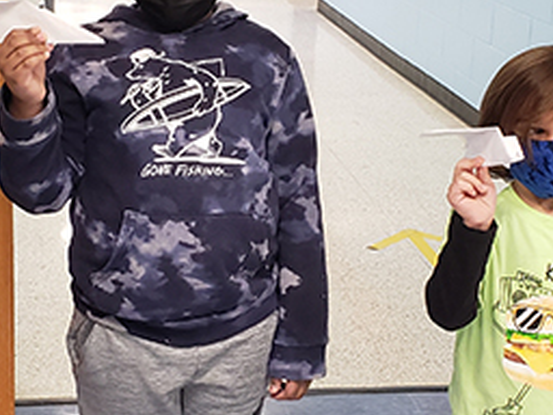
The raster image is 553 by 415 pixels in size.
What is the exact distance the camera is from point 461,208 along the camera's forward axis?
1.56 meters

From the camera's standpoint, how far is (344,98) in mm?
6148

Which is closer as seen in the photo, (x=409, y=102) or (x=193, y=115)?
(x=193, y=115)

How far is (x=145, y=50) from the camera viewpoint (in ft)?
5.62

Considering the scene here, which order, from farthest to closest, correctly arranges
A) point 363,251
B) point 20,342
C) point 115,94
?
1. point 363,251
2. point 20,342
3. point 115,94

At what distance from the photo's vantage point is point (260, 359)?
1815mm

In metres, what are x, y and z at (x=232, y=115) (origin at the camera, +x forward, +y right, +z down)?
(1.71, -0.06, -0.13)

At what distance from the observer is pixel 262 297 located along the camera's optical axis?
1795 mm

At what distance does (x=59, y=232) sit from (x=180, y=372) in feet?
8.46

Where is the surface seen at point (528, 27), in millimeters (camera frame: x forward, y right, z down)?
(4909, 993, -715)

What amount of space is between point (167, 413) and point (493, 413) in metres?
0.46

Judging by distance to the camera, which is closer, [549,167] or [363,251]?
[549,167]

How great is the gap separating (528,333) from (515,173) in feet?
0.72

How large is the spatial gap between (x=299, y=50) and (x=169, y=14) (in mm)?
5579

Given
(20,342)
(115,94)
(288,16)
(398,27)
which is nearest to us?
(115,94)

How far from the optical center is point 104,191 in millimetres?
1704

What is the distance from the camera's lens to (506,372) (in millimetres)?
1730

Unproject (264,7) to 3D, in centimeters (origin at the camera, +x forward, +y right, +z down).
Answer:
(883, -9, -144)

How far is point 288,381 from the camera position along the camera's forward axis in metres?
1.84

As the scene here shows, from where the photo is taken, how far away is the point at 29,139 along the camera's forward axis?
1.59 m

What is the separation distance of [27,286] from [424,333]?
1213mm

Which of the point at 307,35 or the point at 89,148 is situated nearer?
the point at 89,148

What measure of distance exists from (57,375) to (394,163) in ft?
7.64
